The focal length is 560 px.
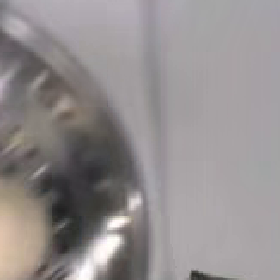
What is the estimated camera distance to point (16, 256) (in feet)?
1.097

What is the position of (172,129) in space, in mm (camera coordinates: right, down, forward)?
(34, -12, 666)

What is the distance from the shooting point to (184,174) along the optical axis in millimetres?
623

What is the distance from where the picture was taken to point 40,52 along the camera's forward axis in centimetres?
37.8

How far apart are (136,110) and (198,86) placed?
0.094 metres

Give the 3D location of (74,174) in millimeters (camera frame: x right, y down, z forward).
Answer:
(-47, 24, 391)

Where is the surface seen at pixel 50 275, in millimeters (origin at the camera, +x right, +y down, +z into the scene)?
(-62, 92, 377)

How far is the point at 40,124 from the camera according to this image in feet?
1.362

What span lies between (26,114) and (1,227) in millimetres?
114

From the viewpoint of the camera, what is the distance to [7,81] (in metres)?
0.413

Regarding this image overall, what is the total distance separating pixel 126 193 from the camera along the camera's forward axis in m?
0.357

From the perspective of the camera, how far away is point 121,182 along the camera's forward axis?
36.0 cm

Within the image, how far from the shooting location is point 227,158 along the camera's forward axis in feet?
1.834

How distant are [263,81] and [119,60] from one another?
0.775 feet

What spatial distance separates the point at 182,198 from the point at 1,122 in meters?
0.263

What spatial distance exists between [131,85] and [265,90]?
8.68 inches

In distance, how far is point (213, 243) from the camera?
55.3 cm

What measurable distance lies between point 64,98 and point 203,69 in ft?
0.931
